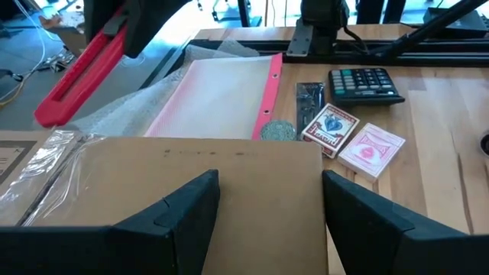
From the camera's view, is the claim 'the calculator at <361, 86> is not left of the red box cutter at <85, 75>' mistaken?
no

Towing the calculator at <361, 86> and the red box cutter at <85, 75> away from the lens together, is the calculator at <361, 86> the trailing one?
no

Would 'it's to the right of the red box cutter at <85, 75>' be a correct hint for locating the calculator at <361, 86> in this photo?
yes

